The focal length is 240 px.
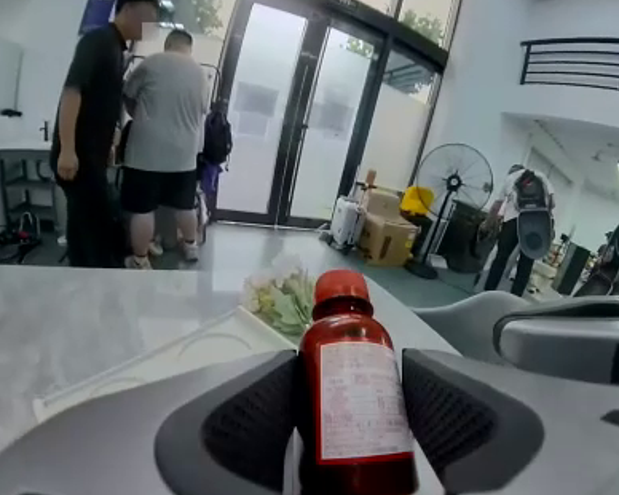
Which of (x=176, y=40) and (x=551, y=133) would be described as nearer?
(x=176, y=40)

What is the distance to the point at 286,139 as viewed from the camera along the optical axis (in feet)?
8.16

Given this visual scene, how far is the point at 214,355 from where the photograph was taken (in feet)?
0.81

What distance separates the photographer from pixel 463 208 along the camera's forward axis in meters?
2.62

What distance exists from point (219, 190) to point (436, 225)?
2410mm

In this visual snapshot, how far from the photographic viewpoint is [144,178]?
4.452 feet

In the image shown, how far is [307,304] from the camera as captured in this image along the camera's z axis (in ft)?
1.30

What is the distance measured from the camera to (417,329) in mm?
449

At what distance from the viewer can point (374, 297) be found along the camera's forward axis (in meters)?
0.54

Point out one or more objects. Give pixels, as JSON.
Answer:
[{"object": "bottle", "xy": [354, 401]}]

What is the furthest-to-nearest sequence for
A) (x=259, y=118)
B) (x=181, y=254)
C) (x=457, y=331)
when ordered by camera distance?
(x=259, y=118)
(x=181, y=254)
(x=457, y=331)

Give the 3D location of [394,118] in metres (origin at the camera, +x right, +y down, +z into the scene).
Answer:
(1.031, -1.615, 2.655)

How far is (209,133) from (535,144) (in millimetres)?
5163

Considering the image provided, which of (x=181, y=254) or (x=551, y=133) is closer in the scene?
(x=181, y=254)

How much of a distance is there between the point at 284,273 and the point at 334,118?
2.58 metres

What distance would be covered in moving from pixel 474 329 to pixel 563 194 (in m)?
6.77

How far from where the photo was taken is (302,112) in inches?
94.17

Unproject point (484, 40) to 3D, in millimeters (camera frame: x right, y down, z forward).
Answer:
(2227, -2782, 2058)
